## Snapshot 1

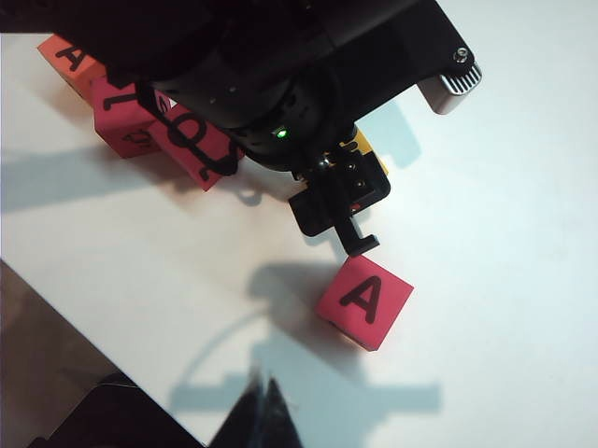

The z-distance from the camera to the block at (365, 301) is 29.5 cm.
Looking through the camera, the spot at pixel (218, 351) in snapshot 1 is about 33.6 cm away.
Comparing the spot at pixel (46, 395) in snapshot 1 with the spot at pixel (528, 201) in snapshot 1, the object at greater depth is the spot at pixel (46, 395) in snapshot 1.
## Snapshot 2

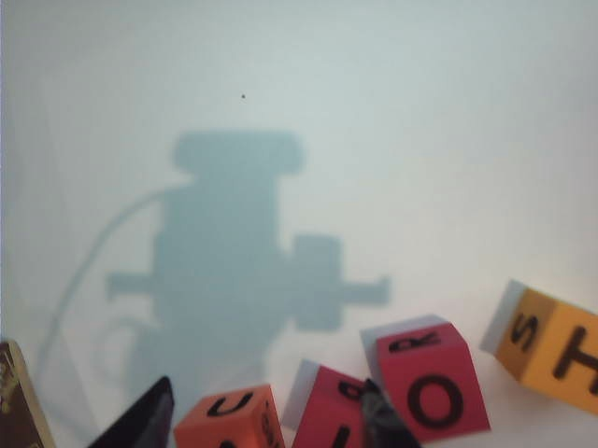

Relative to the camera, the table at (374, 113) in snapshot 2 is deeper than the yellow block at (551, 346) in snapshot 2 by 6.0 cm.
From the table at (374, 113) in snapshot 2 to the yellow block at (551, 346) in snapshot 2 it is 16.9 cm.
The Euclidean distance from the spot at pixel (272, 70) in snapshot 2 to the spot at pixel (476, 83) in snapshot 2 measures 13.3 cm.
